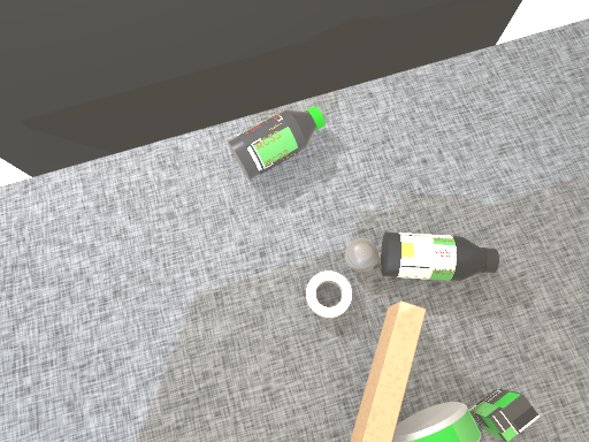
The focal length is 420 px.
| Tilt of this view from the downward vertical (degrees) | 17 deg |
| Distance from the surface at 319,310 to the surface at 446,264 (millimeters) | 155 millimetres |
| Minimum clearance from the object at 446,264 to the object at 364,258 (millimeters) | 6 millimetres |
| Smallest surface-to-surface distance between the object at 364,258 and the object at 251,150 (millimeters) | 136 millimetres |
